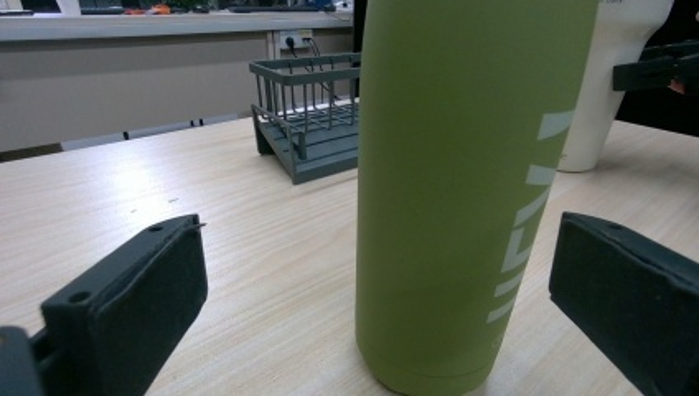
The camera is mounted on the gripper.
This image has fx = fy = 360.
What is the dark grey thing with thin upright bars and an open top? It is a small rack.
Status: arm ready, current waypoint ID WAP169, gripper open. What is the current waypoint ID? The current waypoint ID is WAP169.
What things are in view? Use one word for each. Bottle, rack, table, gripper, tumbler, socket
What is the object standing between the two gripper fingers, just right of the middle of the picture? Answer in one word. Bottle
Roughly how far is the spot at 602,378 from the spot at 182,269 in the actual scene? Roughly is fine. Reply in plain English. The actual distance between the spot at 602,378 and the spot at 182,269 is close to 8 inches.
